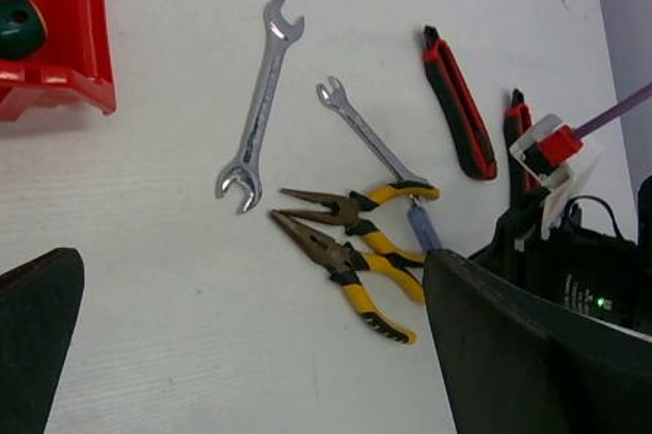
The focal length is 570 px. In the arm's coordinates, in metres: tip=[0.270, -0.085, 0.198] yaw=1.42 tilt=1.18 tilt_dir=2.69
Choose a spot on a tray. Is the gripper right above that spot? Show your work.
Tray: at (22, 86)
Spot straight below the gripper: (50, 287)
Offset right in the image ≈ -0.036 m
Offset up in the image ≈ 0.086 m
Image right, in the arm's axes = (cos(yaw), sin(yaw)) = (cos(1.42), sin(1.42)) = (0.150, 0.989)
Image up, in the arm's axes = (-sin(yaw), cos(yaw)) = (-0.989, 0.150)
Move = offset right · image right + offset up · image up = -0.036 · (0.150, 0.989) + 0.086 · (-0.989, 0.150) = (-0.090, -0.023) m
Goal = tip + move = (0.270, -0.085) + (-0.090, -0.023) = (0.180, -0.108) m
Length of the move = √((-0.090)² + (-0.023)²) = 0.093 m
Lined up (within 0.02 m)? 0.093 ≥ 0.02, so no
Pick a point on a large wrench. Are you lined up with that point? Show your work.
Large wrench: at (258, 102)
Spot straight below the gripper: (50, 287)
Offset right in the image ≈ 0.133 m
Offset up in the image ≈ 0.135 m
Image right, in the arm's axes = (cos(yaw), sin(yaw)) = (cos(1.42), sin(1.42)) = (0.150, 0.989)
Image up, in the arm's axes = (-sin(yaw), cos(yaw)) = (-0.989, 0.150)
Move = offset right · image right + offset up · image up = 0.133 · (0.150, 0.989) + 0.135 · (-0.989, 0.150) = (-0.114, 0.152) m
Goal = tip + move = (0.270, -0.085) + (-0.114, 0.152) = (0.156, 0.067) m
Length of the move = √((-0.114)² + 0.152²) = 0.190 m
Lined up (within 0.02 m)? 0.190 ≥ 0.02, so no
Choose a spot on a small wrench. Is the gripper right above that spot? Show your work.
Small wrench: at (364, 131)
Spot straight below the gripper: (50, 287)
Offset right in the image ≈ 0.237 m
Offset up in the image ≈ 0.131 m
Image right, in the arm's axes = (cos(yaw), sin(yaw)) = (cos(1.42), sin(1.42)) = (0.150, 0.989)
Image up, in the arm's axes = (-sin(yaw), cos(yaw)) = (-0.989, 0.150)
Move = offset right · image right + offset up · image up = 0.237 · (0.150, 0.989) + 0.131 · (-0.989, 0.150) = (-0.094, 0.254) m
Goal = tip + move = (0.270, -0.085) + (-0.094, 0.254) = (0.176, 0.169) m
Length of the move = √((-0.094)² + 0.254²) = 0.271 m
Lined up (within 0.02 m)? 0.271 ≥ 0.02, so no
